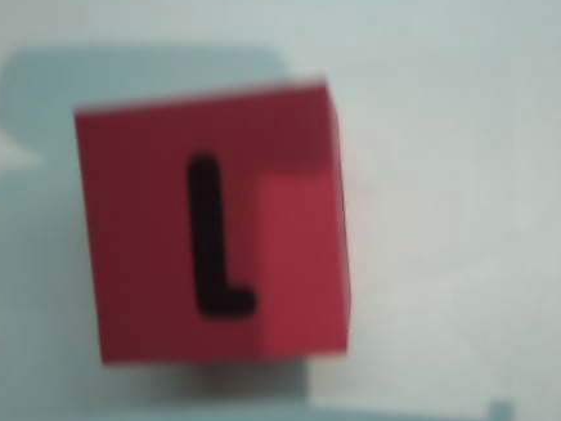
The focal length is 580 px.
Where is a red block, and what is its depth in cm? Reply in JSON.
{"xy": [212, 232], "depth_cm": 11.3}
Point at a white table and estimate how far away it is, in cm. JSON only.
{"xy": [511, 77], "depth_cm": 14.8}
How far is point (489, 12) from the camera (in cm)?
14.8
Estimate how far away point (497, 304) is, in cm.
15.3
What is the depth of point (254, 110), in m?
0.11
